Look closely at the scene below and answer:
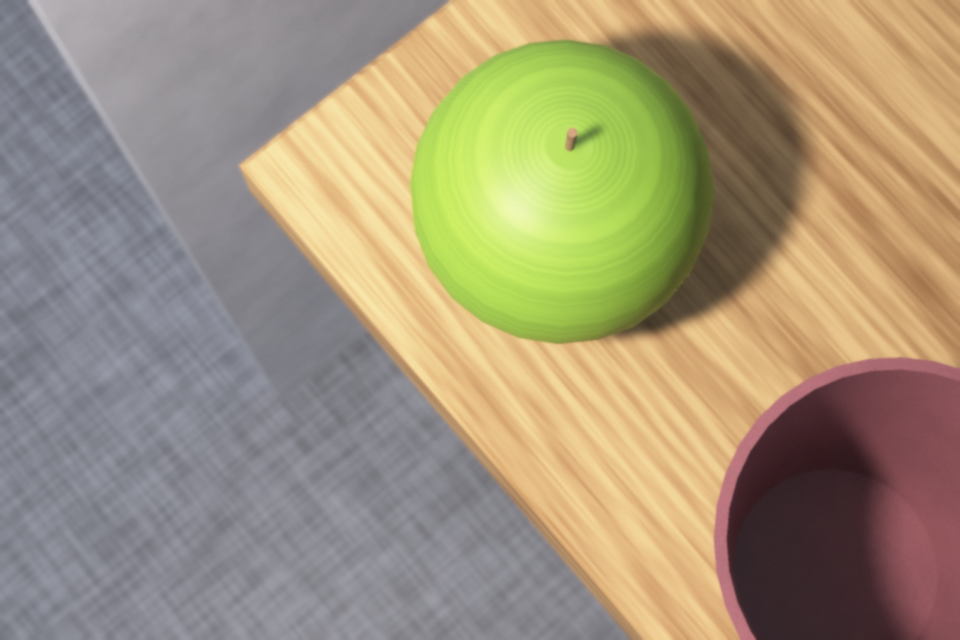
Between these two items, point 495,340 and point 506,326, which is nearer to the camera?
point 506,326

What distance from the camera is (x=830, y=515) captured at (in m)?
0.451

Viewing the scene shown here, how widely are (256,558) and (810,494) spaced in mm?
864

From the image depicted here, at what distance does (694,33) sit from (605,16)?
27 millimetres

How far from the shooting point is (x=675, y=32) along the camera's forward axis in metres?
0.488

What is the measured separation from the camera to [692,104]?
0.482 meters

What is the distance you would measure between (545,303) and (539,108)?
4.9 centimetres

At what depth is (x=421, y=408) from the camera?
4.234ft

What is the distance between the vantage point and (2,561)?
1260 millimetres

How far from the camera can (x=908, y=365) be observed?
384 millimetres

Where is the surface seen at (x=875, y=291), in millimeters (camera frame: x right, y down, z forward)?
(115, -8, 470)

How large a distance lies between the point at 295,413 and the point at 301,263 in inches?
11.35

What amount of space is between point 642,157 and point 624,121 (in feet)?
0.033

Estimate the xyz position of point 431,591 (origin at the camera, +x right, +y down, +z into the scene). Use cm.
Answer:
(-3.8, 21.1, 125.7)

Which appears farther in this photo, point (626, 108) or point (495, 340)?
point (495, 340)

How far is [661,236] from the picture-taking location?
16.02 inches

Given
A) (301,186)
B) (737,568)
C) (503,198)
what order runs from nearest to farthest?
(503,198), (737,568), (301,186)

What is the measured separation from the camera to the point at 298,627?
1.250 metres

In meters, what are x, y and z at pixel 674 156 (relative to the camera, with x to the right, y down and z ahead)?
(0.049, -0.041, 0.408)

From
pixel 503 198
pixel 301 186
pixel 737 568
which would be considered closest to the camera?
pixel 503 198

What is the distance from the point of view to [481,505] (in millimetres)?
1273

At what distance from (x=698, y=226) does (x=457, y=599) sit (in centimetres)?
87.5
